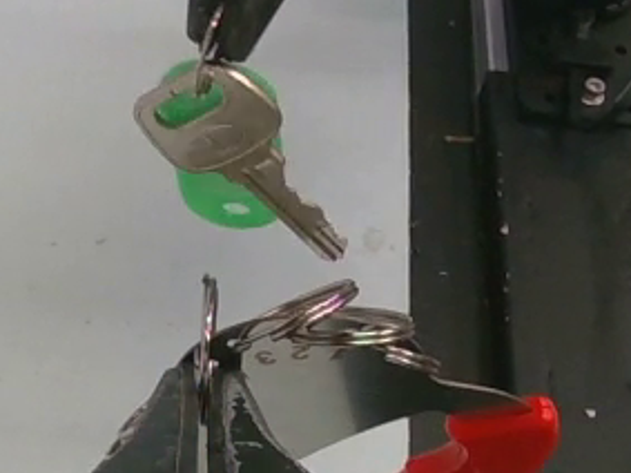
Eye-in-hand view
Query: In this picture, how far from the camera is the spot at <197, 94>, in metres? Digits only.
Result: 0.150
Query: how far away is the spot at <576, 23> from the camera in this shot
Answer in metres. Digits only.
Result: 0.474
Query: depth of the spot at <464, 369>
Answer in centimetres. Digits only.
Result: 37.4
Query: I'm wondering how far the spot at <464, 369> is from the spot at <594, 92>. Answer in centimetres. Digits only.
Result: 16.3
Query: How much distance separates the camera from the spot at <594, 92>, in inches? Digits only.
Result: 17.6
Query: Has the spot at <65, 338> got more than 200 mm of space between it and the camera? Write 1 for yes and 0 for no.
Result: 1
